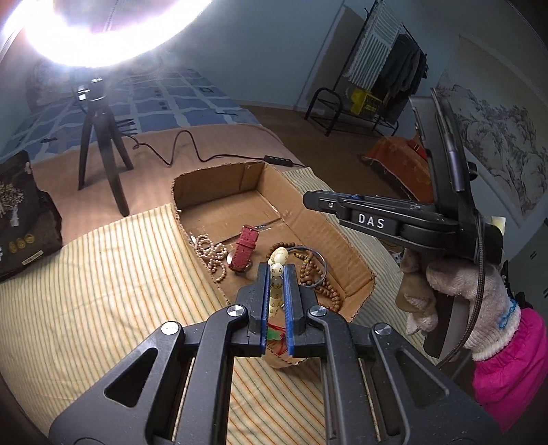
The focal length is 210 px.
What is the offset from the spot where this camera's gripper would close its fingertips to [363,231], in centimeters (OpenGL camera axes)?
(5.2, 2.6, 1.6)

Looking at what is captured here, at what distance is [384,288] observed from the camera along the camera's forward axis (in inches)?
12.53

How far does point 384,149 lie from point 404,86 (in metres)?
0.99

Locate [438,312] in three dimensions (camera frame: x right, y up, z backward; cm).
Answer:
(12.6, -7.4, -11.3)

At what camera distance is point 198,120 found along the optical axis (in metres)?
0.54

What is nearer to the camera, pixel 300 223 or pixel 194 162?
pixel 300 223

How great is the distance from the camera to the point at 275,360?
0.16 meters

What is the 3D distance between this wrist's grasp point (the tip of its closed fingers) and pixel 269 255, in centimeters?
15.1

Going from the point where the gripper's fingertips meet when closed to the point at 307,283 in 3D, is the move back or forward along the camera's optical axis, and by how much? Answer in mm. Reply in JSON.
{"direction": "forward", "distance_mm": 129}

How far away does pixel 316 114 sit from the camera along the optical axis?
2060 mm

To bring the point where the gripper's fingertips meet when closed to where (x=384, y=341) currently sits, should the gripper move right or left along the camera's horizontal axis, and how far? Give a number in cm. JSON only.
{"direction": "right", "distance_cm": 3.9}

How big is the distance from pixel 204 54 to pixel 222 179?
4.641ft

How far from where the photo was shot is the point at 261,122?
1.46 meters

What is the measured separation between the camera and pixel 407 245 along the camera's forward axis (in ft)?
0.32

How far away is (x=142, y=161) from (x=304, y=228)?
1.076 feet

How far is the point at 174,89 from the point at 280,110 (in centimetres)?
129.6

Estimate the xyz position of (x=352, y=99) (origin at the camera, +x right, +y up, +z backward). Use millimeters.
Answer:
(771, 1164, -1761)

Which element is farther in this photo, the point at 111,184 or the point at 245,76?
the point at 245,76

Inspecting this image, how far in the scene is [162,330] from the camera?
0.06m

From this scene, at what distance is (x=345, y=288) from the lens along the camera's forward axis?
0.28m

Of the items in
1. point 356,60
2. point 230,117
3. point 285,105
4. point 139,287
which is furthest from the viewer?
point 285,105

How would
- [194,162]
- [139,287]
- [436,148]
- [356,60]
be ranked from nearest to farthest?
[436,148] < [139,287] < [194,162] < [356,60]

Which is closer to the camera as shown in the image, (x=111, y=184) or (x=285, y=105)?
(x=111, y=184)

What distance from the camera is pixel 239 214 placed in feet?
1.04

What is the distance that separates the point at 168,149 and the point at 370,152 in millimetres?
1512

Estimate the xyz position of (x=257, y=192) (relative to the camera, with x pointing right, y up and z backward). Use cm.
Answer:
(-2.9, 4.3, -36.8)

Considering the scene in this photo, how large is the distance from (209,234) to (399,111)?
2545mm
